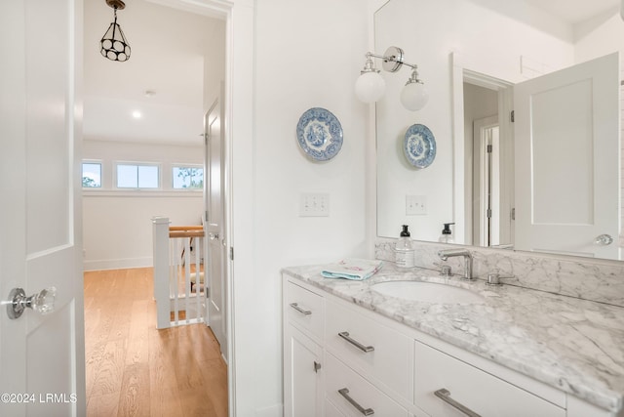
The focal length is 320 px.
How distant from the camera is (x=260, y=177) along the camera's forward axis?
151 cm

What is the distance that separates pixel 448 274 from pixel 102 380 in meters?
2.21

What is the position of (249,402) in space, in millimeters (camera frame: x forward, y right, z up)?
(1476, -294, -907)

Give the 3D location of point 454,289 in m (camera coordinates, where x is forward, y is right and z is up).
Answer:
(1.19, 0.54, -0.31)

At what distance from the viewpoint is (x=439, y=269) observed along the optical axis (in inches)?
55.5

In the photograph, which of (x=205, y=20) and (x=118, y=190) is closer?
(x=205, y=20)

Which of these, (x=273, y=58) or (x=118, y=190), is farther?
(x=118, y=190)

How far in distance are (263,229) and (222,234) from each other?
85cm

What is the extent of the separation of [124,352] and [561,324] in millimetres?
2799

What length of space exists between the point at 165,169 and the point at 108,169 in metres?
0.94

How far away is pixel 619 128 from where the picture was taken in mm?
868

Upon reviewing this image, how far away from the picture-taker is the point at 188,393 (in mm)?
1922

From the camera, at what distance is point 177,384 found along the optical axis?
6.61ft

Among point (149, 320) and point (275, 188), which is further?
point (149, 320)

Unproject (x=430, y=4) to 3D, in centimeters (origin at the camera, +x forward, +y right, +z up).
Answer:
(150, 56, 97)

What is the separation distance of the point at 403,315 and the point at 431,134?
3.36 feet

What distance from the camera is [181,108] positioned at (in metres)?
4.21

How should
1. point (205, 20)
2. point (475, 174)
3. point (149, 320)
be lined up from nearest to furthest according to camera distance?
1. point (475, 174)
2. point (205, 20)
3. point (149, 320)

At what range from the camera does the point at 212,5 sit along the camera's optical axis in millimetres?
1436

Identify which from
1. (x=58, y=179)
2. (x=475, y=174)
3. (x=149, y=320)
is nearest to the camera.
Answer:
(x=58, y=179)

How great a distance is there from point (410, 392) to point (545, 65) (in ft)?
3.63

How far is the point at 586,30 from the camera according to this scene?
3.13 ft

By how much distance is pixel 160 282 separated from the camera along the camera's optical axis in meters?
2.89
